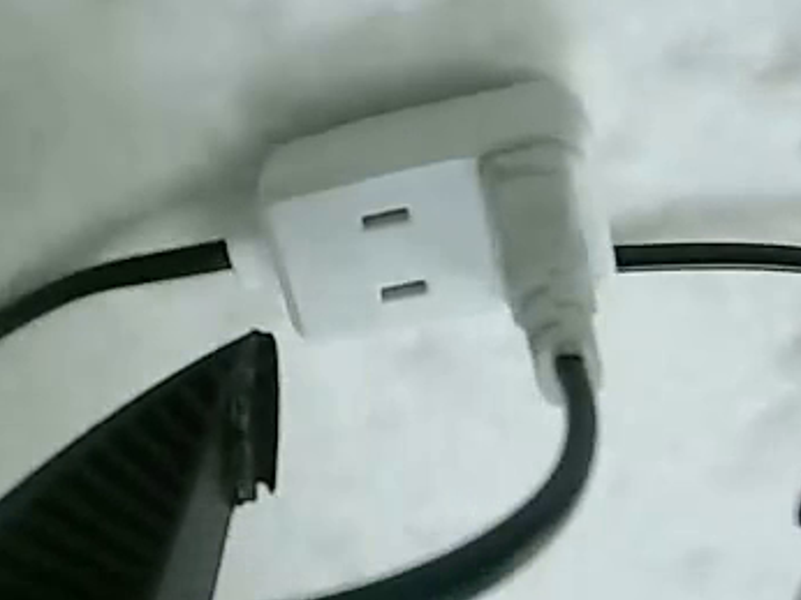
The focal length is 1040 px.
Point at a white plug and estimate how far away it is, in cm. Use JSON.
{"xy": [429, 214], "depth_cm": 15.3}
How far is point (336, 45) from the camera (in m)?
0.155
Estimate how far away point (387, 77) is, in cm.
15.7
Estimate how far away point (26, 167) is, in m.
0.165
